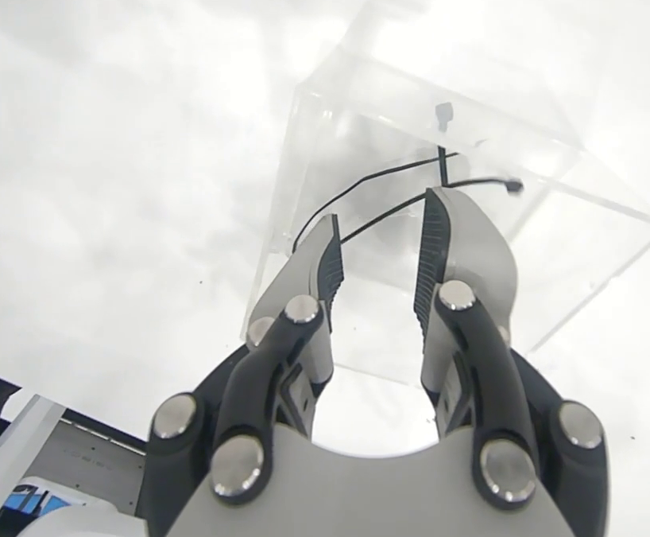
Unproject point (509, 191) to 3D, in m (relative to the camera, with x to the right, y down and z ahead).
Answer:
(0.069, -0.029, 0.120)

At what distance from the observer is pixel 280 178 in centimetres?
13.6

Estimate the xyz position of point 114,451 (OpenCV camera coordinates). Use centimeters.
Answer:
(-31.7, 27.2, 65.2)

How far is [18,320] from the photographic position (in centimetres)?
23.1

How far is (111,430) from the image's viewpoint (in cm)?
65.9

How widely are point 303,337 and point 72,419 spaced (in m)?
0.703

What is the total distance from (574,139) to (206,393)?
13.0 centimetres

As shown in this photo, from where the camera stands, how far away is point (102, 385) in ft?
0.876

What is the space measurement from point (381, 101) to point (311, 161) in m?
0.034

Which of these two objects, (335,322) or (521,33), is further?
(335,322)

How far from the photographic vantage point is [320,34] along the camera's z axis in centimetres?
9.8

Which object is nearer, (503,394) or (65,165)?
(503,394)

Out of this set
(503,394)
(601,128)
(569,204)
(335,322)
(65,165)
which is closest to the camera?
(503,394)

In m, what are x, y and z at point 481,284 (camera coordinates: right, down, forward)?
(0.040, 0.004, 0.087)

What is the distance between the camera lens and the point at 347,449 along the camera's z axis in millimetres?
282

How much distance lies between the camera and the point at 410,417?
240 millimetres

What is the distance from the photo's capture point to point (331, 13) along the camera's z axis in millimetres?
94

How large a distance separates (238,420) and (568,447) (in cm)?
6.0

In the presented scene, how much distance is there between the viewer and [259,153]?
0.428ft

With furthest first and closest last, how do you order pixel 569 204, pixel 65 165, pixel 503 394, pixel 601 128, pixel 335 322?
1. pixel 335 322
2. pixel 65 165
3. pixel 569 204
4. pixel 601 128
5. pixel 503 394

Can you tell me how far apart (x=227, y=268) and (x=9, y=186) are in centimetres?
9.2

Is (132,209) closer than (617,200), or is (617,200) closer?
(617,200)

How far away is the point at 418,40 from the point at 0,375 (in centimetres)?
32.5
